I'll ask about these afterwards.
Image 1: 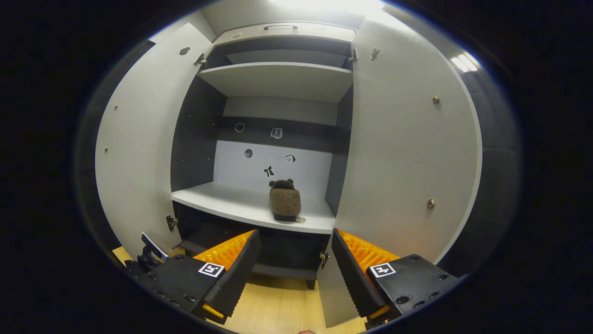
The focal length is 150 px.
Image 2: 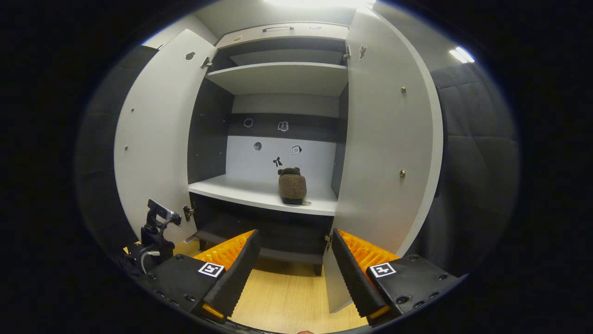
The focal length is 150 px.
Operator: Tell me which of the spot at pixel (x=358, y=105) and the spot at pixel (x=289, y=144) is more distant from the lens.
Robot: the spot at pixel (x=289, y=144)
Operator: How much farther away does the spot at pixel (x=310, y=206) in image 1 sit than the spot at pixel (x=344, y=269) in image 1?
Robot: about 15.1 inches
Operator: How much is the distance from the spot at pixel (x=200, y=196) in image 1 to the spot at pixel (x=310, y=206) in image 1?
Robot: about 14.0 inches
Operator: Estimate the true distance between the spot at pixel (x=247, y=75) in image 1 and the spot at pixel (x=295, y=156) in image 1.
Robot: about 14.9 inches
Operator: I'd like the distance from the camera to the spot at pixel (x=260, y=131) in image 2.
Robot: about 23.9 inches
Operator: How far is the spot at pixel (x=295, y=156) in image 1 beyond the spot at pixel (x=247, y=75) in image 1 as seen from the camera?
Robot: about 8.7 inches
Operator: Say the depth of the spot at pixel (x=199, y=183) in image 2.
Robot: about 17.6 inches
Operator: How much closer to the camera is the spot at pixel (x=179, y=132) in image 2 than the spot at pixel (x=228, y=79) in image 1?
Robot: 1.9 inches
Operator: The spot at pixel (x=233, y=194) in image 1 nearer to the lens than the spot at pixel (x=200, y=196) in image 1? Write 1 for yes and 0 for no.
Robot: 0
